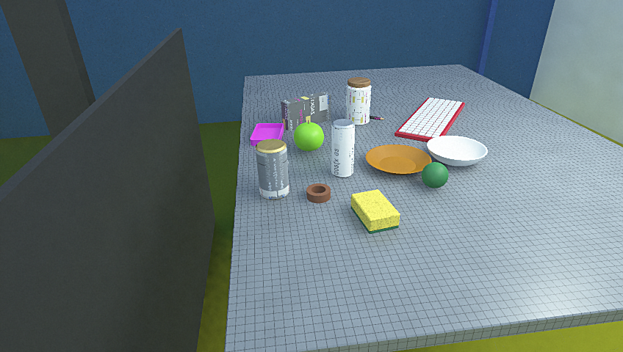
Weighing the can at [272, 169] against the jar at [358, 100] for camera distance, the nearer is the can.
The picture puts the spot at [169, 120] at a depth of 51 inches.
Of the spot at [194, 318] and the ball at [435, 174], the one farther from the camera is the spot at [194, 318].
Judging by eye, the spot at [365, 99] is 46 inches from the camera.
In camera coordinates, the spot at [233, 147] has a depth of 115 inches.
The scene depth at the spot at [419, 150] is 39 inches.
The estimated distance from the ball at [435, 174] to the jar at [358, 100] is 16 inches.
The distance from the camera to the spot at [274, 197] comes out to 33 inches.
